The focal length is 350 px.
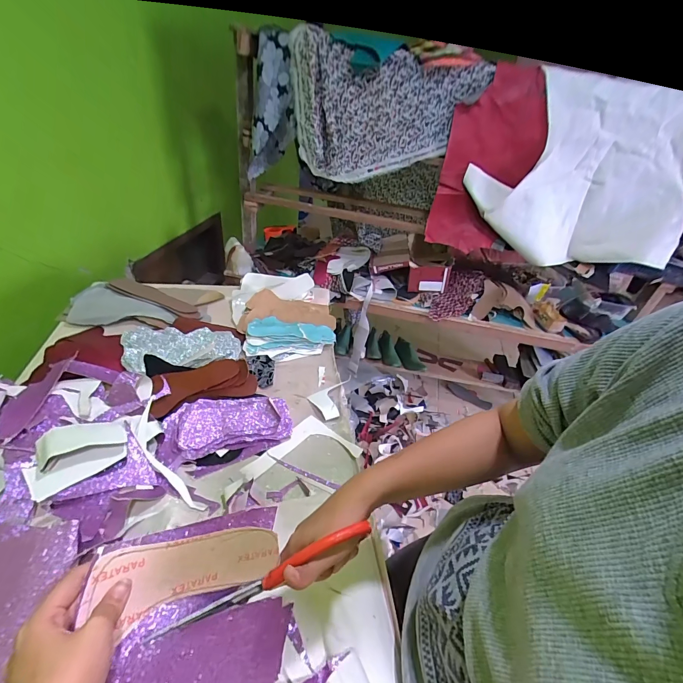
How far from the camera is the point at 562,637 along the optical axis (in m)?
0.199

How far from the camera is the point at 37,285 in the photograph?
997mm

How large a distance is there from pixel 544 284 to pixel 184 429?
141.8 centimetres

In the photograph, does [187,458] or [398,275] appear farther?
[398,275]

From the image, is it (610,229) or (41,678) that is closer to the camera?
(41,678)

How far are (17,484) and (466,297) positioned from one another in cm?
126.6

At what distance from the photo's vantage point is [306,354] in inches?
31.69

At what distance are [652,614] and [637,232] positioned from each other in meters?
1.290

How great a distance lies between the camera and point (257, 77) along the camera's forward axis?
3.612 feet

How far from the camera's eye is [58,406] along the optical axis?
22.41 inches

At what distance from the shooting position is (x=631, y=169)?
41.30 inches

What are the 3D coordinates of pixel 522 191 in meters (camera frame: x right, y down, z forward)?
(0.552, -0.457, 1.070)

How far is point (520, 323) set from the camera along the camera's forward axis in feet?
4.133

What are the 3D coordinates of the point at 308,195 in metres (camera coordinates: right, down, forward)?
(-0.135, -0.599, 1.435)

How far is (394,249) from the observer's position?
4.746 feet

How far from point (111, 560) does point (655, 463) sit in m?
0.396

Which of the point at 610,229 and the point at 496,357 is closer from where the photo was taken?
the point at 610,229

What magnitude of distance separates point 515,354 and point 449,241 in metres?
1.349

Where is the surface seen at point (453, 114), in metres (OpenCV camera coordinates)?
(0.345, -0.701, 1.081)

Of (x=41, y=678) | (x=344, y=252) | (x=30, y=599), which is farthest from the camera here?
(x=344, y=252)

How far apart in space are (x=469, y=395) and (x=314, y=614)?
1598 mm

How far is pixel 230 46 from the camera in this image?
112.4 centimetres

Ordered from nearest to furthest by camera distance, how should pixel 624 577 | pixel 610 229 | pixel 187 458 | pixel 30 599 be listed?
pixel 624 577, pixel 30 599, pixel 187 458, pixel 610 229
